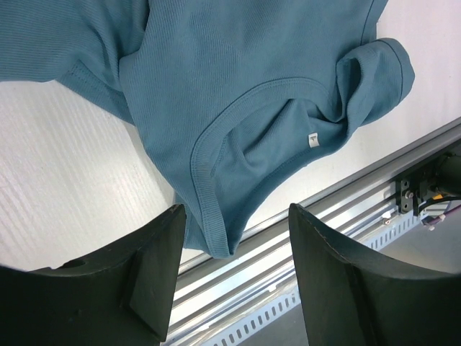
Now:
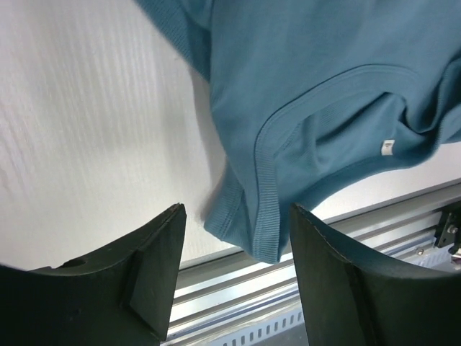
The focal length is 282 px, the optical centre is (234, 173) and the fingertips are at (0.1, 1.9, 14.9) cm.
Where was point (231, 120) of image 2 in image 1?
[163, 151]
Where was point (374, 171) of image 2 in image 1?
[306, 162]
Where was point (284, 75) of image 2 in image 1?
[194, 108]
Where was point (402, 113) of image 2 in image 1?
[316, 110]
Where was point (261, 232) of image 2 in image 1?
[210, 233]
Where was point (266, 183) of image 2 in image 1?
[205, 194]
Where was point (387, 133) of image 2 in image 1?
[307, 129]
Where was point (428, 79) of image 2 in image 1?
[324, 80]
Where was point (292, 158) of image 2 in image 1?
[229, 168]
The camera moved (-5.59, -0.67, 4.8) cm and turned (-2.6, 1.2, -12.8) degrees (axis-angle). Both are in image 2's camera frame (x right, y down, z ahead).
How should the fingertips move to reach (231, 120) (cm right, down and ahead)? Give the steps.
Same point in image 1: (163, 151)
Lens distortion: small
Without the rotation = (163, 151) rotated by (2.6, -1.2, 12.8) degrees = (164, 122)
Shift in x = 164 - 231 = -67 px
Pixels from centre = 164 - 234 = -70 px
Depth = (focal length × move right - pixels from centre × move ahead) / shift = (282 × (-5.59) - (-70) × 4.8) / (-67) = (-1576.38 - (-336)) / (-67) = -1240.38 / (-67) = 18.5 cm
Right of the camera = (x - centre x) × depth / focal length = (231 - 234) × 18.5 / 282 = -0.2 cm
Down from the camera = (y - centre y) × depth / focal length = (120 - 173) × 18.5 / 282 = -3.5 cm
From the fingertips = (right, down, depth) - fingertips = (-0.2, -3.5, 18.5) - (0.1, 1.9, 14.9) = (-0.3, -5.4, 3.6) cm
Is that point where the fingertips would close? no
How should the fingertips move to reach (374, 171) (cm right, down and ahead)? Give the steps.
Same point in image 1: (306, 162)
Lens distortion: small
Without the rotation = (306, 162) rotated by (2.6, -1.2, 12.8) degrees = (302, 165)
Shift in x = 302 - 374 = -72 px
Pixels from centre = 302 - 234 = 68 px
Depth = (focal length × move right - pixels from centre × move ahead) / shift = (282 × (-5.59) - 68 × 4.8) / (-72) = (-1576.38 - 326.4) / (-72) = -1902.78 / (-72) = 26.4 cm
Right of the camera = (x - centre x) × depth / focal length = (374 - 234) × 26.4 / 282 = 13.1 cm
Down from the camera = (y - centre y) × depth / focal length = (171 - 173) × 26.4 / 282 = -0.2 cm
From the fingertips = (right, down, depth) - fingertips = (13.1, -0.2, 26.4) - (0.1, 1.9, 14.9) = (13.0, -2.1, 11.5) cm
Is that point where the fingertips would close? no
